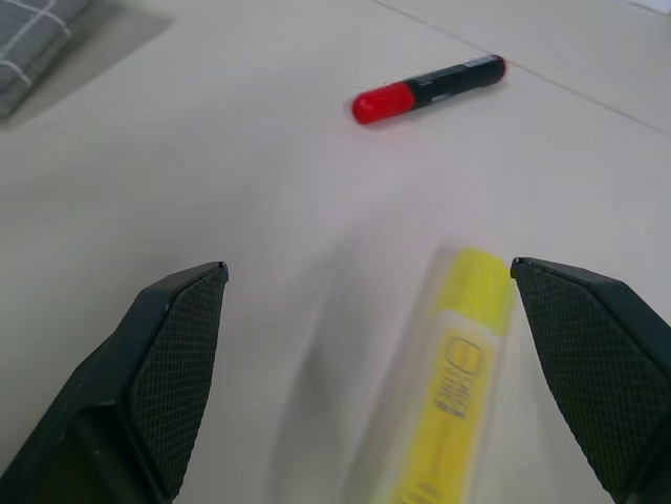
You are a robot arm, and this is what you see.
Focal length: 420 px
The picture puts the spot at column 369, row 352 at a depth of 148 millimeters.
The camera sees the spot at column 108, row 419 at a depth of 55 millimeters.
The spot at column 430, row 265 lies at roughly 177 millimeters from the camera.
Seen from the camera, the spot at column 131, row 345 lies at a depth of 62 millimeters.
